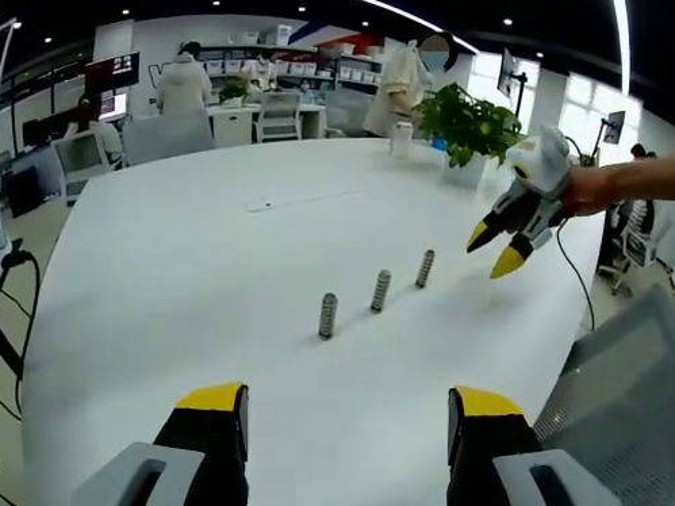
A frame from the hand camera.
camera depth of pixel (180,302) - 324 mm
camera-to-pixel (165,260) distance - 392 mm
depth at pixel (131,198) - 584 mm
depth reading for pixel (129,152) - 898 mm
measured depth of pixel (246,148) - 1024 mm
